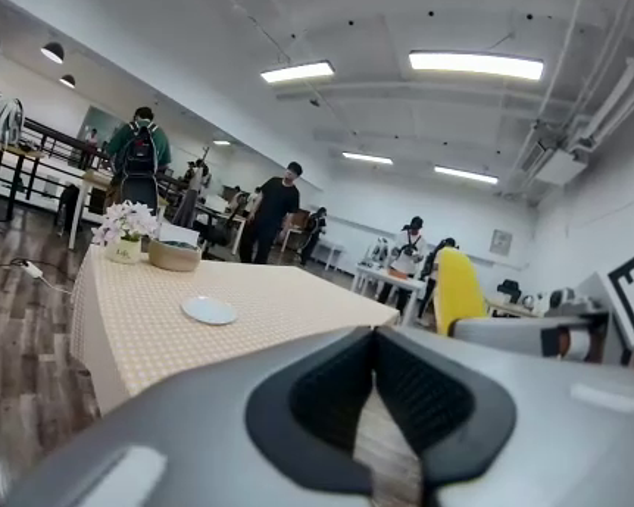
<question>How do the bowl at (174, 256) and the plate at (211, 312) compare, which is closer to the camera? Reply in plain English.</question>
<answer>Pretty sure it's the plate.</answer>
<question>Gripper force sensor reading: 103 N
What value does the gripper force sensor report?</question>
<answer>The gripper force sensor reports 103 N.</answer>
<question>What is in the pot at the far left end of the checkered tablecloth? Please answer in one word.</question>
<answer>Flowers</answer>
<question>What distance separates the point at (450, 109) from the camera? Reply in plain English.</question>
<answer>2.57 meters.</answer>
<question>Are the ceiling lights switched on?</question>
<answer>Yes, they are.</answer>
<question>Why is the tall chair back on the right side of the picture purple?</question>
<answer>The chair back on the right is yellow, not purple.</answer>
